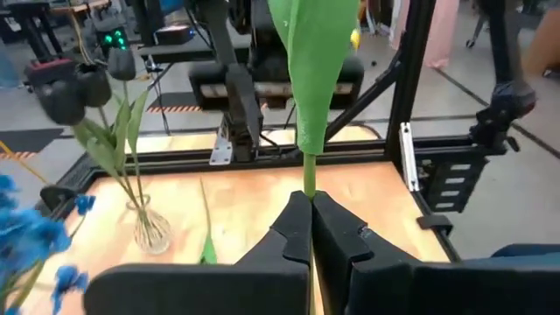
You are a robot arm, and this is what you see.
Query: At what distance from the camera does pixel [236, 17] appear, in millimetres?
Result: The camera is separated from pixel [236, 17] by 389 millimetres.
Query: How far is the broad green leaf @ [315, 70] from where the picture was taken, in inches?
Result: Seen from the camera, the broad green leaf @ [315, 70] lies at a depth of 3.6 inches.
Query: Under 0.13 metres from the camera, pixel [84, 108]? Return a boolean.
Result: False
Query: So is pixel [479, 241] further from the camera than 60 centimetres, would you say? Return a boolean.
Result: True
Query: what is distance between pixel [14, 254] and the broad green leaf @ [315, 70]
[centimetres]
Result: From pixel [14, 254] to the broad green leaf @ [315, 70] it is 27.5 centimetres.
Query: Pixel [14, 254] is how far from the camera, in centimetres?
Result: Pixel [14, 254] lies at roughly 22.0 centimetres from the camera.
